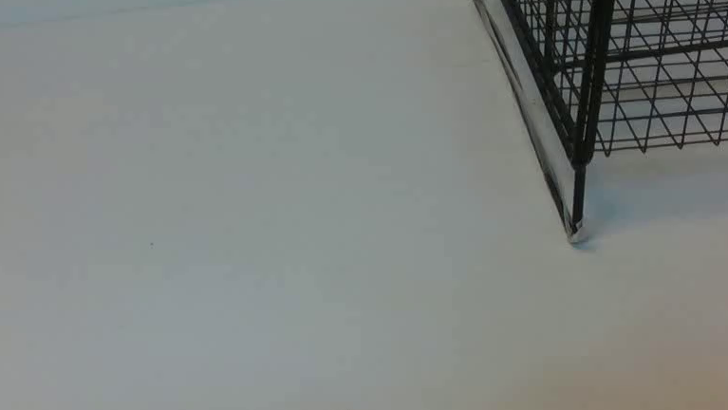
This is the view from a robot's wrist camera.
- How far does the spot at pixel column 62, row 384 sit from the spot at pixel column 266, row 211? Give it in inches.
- It's about 4.8in.
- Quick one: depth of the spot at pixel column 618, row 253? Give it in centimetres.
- About 34.9cm.
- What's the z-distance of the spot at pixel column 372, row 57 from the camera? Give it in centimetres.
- The depth is 49.2cm.
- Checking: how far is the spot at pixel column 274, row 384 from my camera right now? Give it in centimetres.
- Close to 30.2cm.
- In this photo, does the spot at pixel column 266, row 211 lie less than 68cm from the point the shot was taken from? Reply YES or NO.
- YES
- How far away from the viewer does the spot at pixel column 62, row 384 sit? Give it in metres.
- Roughly 0.307m from the viewpoint.
